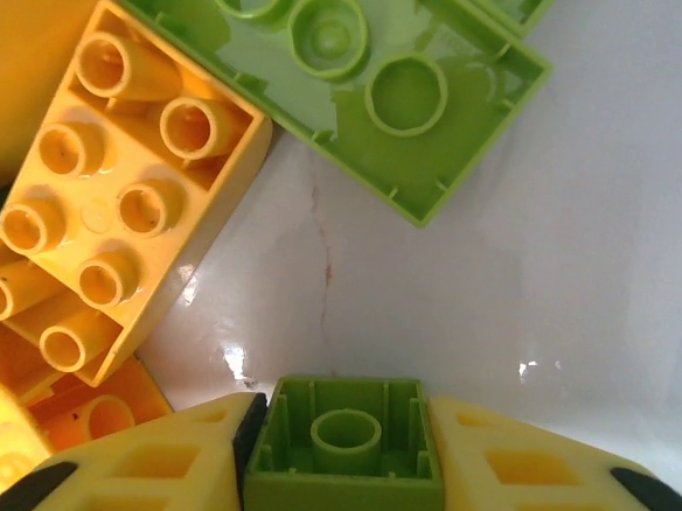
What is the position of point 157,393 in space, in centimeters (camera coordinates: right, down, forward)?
(-4.3, 3.2, 10.6)

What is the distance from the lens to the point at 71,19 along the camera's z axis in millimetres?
67

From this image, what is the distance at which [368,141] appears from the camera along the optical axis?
0.255 feet

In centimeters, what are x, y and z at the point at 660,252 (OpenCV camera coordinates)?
(6.0, -0.1, 8.6)

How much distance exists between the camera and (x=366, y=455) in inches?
3.20

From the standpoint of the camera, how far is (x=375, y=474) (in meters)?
0.08

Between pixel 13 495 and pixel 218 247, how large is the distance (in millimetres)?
54

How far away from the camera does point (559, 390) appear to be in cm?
9.6

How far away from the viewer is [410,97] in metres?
0.08

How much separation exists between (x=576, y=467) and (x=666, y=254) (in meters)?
0.05

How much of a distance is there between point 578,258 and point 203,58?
77 mm

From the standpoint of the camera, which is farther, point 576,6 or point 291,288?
point 291,288

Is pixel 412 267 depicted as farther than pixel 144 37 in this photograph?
Yes

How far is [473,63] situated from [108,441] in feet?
0.27

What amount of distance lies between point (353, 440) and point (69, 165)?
0.07 m

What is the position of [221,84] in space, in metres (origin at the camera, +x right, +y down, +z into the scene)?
(-0.019, -0.027, 0.072)

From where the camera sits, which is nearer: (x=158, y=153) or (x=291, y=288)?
(x=158, y=153)

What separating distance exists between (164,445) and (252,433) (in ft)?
0.05

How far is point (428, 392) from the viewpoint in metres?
0.10

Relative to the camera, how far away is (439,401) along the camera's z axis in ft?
0.28

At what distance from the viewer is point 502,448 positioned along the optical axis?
7.0 cm
